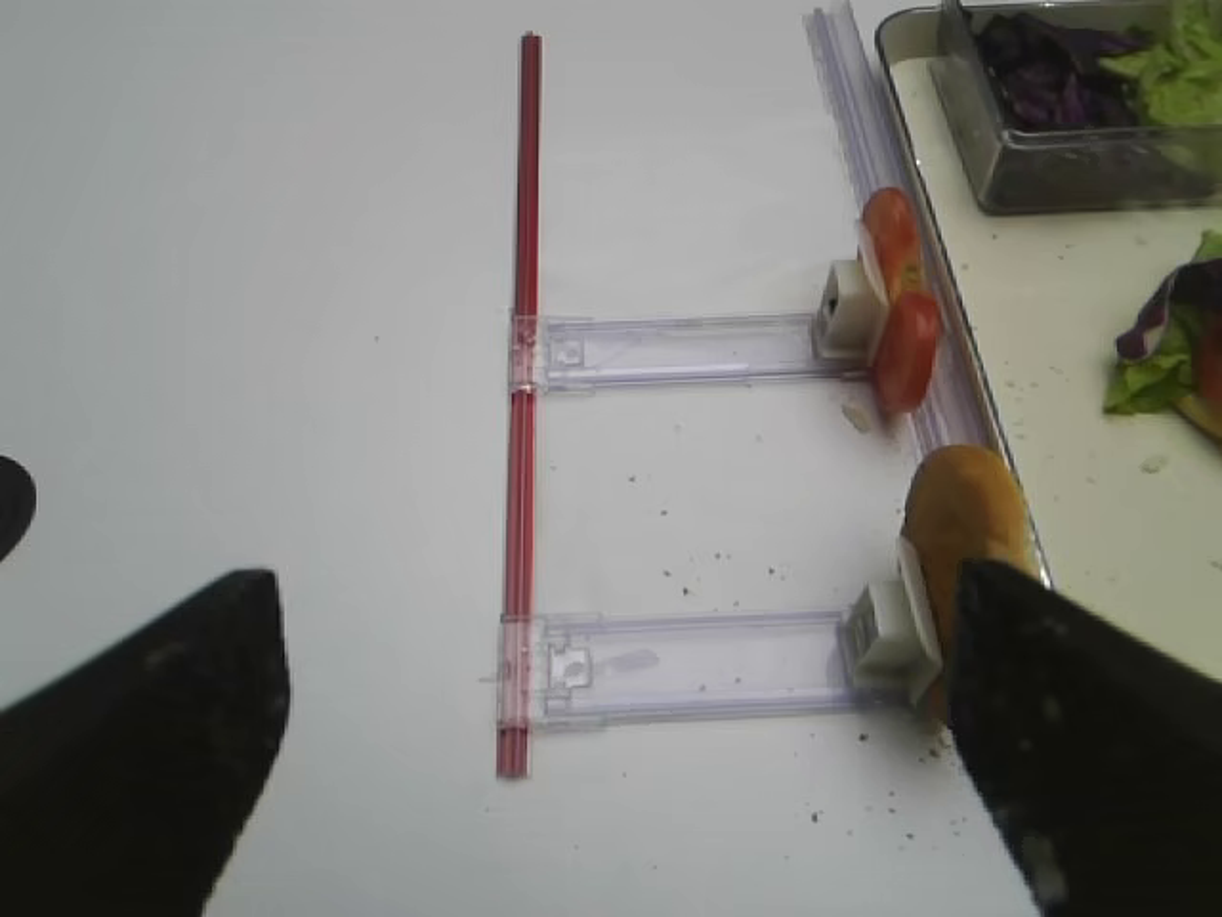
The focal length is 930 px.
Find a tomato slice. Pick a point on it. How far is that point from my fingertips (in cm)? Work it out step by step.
Where the fingertips would meet: pixel (621, 630), depth ≈ 12.1 cm
Tomato slice: pixel (902, 371), depth ≈ 35.0 cm
Forward = object depth - fingertip depth = 35.0 - 12.1 = 22.9 cm
Right of the fingertips ≈ 10.7 cm
Down from the fingertips ≈ -4.4 cm
Total distance = sqrt(forward^2 + right^2 + down^2) = sqrt(22.9^2 + 10.7^2 + (-4.4)^2) = 25.7 cm
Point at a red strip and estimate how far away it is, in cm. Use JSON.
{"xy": [520, 514], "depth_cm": 36.5}
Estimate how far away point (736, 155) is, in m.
0.475
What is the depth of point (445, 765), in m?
0.315
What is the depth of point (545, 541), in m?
0.359
